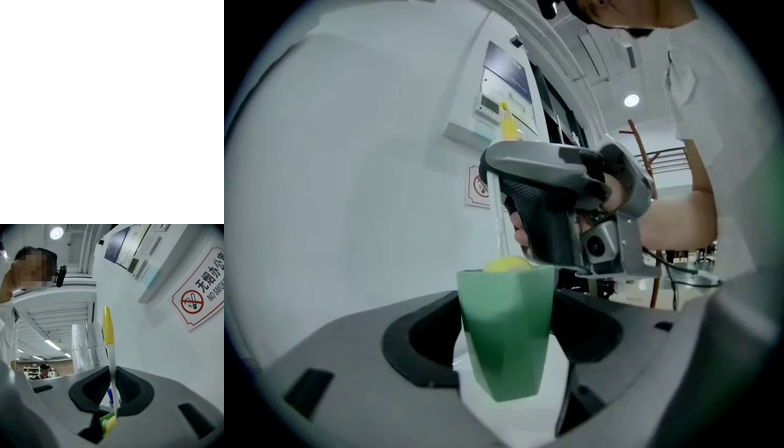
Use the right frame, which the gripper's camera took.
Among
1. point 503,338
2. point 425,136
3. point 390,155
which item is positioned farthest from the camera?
point 425,136

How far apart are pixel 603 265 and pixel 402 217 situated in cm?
30.9

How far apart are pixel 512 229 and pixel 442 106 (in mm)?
424

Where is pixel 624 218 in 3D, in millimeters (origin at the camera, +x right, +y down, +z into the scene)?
(95, -4, 85)

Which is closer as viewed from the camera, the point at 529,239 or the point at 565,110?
the point at 529,239

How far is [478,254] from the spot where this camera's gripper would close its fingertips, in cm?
23.0

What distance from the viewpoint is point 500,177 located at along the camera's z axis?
10.2cm

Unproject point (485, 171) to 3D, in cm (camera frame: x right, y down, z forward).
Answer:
(-1.6, -4.3, 10.2)

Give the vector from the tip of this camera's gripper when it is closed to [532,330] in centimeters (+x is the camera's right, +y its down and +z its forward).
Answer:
(0.8, 1.0, -4.6)

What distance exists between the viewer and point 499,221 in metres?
0.098

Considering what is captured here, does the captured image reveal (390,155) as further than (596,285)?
No

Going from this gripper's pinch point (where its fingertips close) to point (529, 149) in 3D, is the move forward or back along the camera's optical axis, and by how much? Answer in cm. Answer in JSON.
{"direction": "back", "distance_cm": 2.0}

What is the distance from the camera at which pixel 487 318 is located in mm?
64

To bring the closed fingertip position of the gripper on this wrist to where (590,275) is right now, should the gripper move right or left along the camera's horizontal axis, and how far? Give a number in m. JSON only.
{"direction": "right", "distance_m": 0.074}

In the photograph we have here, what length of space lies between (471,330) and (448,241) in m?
0.235

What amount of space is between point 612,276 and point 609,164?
0.332 ft

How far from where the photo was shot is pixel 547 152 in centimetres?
8.9

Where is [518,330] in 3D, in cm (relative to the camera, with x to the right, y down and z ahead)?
(0.7, 6.0, 6.1)

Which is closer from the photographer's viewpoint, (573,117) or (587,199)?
(587,199)

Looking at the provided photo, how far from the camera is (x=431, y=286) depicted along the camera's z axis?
23.6 cm

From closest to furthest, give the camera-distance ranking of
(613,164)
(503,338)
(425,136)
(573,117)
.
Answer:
(503,338)
(613,164)
(425,136)
(573,117)

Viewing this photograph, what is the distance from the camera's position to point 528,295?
0.065 meters

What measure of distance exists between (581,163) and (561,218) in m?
0.056

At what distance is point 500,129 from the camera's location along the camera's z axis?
35.4 cm

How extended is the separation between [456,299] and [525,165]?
102mm

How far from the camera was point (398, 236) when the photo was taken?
0.678 ft

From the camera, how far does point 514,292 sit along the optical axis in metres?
0.062
